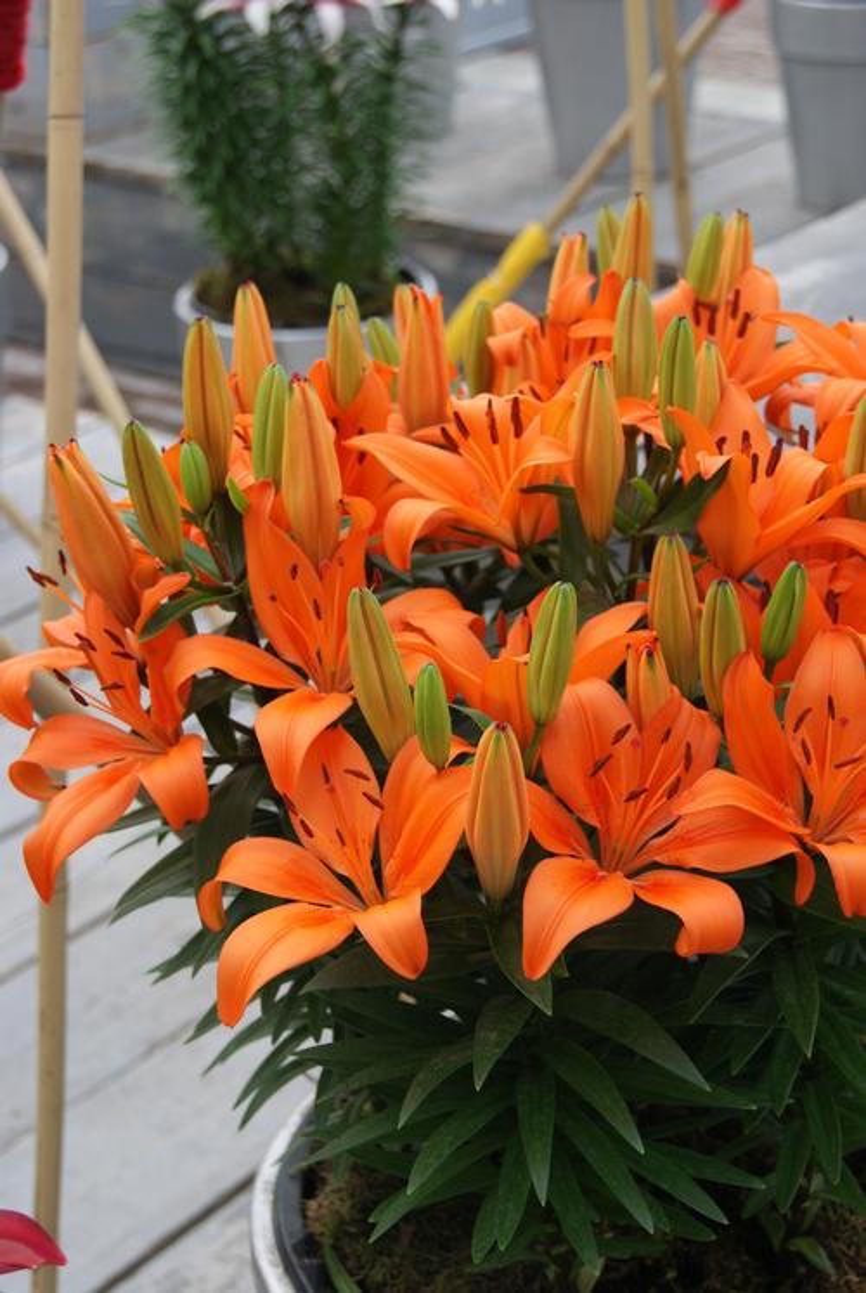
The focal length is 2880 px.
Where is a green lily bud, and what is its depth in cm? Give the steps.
Position in the image: (378, 673)
Endpoints: (357, 588), (397, 753)
Size in the image = √((397 − 357)² + (753 − 588)²) = 170 px
Real size ≈ 8.1 cm
Depth = focal length × real size / size in the image = 2880 × 8.1 / 170 = 137.2 cm
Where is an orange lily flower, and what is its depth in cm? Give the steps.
Position in the image: (634, 829)
Endpoints: (607, 683), (683, 954)
Size in the image = √((683 − 607)² + (954 − 683)²) = 281 px
Real size ≈ 13.6 cm
Depth = focal length × real size / size in the image = 2880 × 13.6 / 281 = 139.4 cm
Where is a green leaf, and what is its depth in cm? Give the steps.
Position in the image: (631, 1030)
Endpoints: (570, 992), (709, 1085)
Size in the image = √((709 − 570)² + (1085 − 992)²) = 167 px
Real size ≈ 8.3 cm
Depth = focal length × real size / size in the image = 2880 × 8.3 / 167 = 143.1 cm
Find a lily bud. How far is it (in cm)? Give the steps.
Position in the image: (310, 474)
Endpoints: (302, 378), (317, 567)
Size in the image = √((317 − 302)² + (567 − 378)²) = 190 px
Real size ≈ 9.6 cm
Depth = focal length × real size / size in the image = 2880 × 9.6 / 190 = 145.5 cm
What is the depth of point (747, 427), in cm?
153.7
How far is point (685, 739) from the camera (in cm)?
139.9
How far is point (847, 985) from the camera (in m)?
1.48
